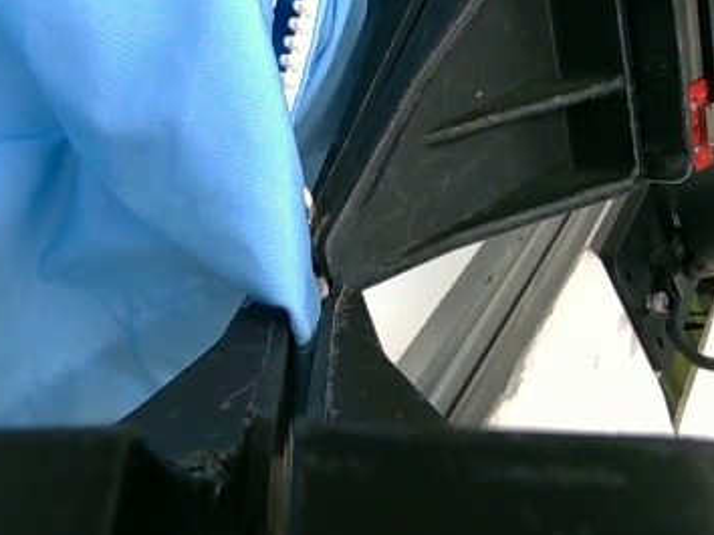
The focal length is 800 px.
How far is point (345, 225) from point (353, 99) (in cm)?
2.8

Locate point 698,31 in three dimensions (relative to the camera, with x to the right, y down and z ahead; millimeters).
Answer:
(75, -52, 172)

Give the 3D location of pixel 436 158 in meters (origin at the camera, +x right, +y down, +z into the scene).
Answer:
(0.016, -0.022, 0.159)

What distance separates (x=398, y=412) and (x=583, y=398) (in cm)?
27.3

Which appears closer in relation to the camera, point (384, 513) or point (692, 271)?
point (384, 513)

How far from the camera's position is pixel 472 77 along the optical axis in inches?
6.38

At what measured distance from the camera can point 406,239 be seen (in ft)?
0.517

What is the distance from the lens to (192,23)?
0.387 feet

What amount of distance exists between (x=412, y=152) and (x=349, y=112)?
0.015 meters

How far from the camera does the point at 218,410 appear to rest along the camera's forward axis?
0.284 ft

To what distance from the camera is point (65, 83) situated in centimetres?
12.4

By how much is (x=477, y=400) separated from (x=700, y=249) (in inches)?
8.20

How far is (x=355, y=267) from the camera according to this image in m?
0.151

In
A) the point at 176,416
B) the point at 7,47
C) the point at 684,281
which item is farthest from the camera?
the point at 684,281

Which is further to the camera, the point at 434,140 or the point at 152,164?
the point at 434,140

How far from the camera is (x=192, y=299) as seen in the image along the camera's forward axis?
165mm

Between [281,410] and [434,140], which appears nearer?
[281,410]

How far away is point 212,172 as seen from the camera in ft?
0.394

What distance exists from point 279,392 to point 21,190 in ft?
0.289

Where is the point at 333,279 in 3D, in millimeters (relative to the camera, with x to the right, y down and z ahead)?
(-4, 2, 148)

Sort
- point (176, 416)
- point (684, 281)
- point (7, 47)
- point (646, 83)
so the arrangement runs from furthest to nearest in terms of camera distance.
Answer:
point (684, 281) → point (646, 83) → point (7, 47) → point (176, 416)

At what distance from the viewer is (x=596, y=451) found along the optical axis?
0.112 ft
